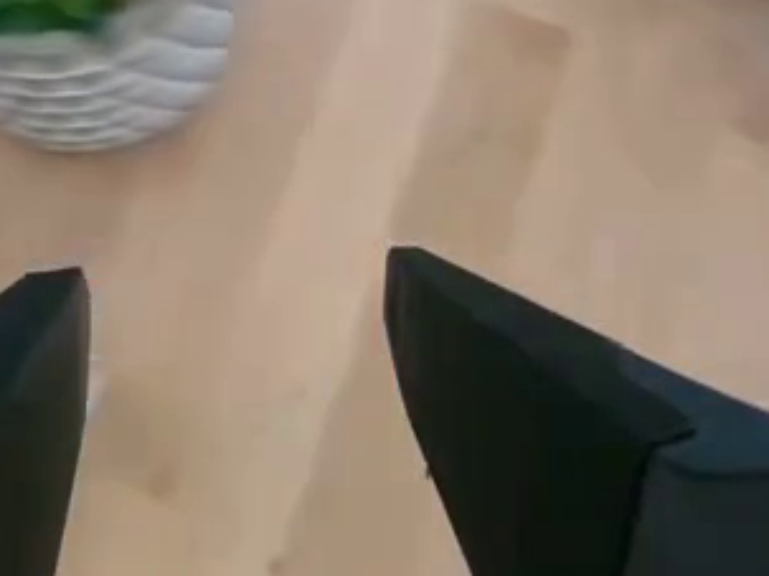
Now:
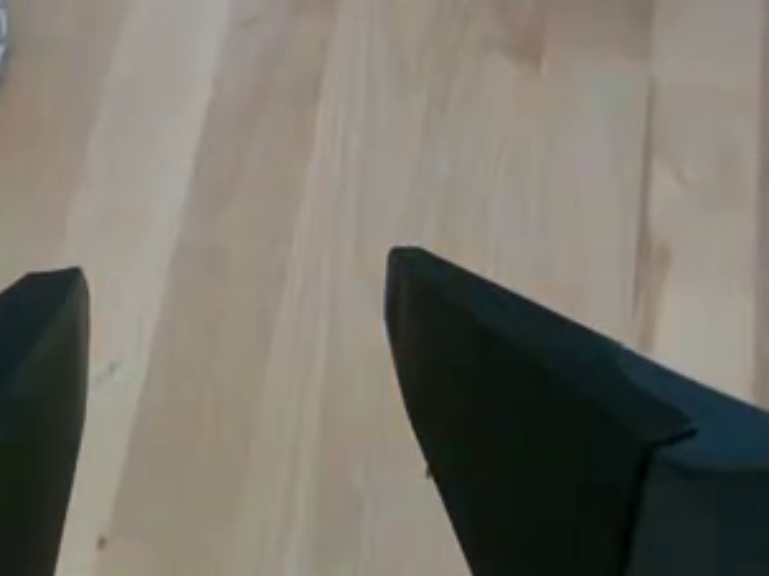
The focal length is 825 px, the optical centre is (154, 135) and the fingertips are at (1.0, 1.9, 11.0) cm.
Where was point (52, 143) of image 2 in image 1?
[260, 151]
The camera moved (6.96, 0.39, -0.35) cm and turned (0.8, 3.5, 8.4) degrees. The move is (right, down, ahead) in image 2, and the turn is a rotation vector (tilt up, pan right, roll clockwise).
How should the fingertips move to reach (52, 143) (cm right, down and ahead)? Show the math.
Match in image 1: (260, 151)
Lens distortion: small
With the camera's turn undone = (260, 151) rotated by (-0.8, -3.5, -8.4) degrees = (211, 150)
Shift in x = 211 - 52 = 159 px
Pixels from centre = 211 - 154 = 57 px
Depth = (focal length · move right - pixels from centre · move ahead) / shift = (825 · 6.96 - 57 · (-0.35)) / 159 = (5742 - (-19.95)) / 159 = 5761.95 / 159 = 36.2 cm
Right of the camera = (x - centre x) · depth / focal length = (52 - 154) · 36.2 / 825 = -4.5 cm
Down from the camera = (y - centre y) · depth / focal length = (143 - 135) · 36.2 / 825 = 0.4 cm
Offset = (right, down, depth) - fingertips = (-4.5, 0.4, 36.2) - (1.0, 1.9, 11.0) = (-5.5, -1.5, 25.2) cm
Is that point where the fingertips would close? no
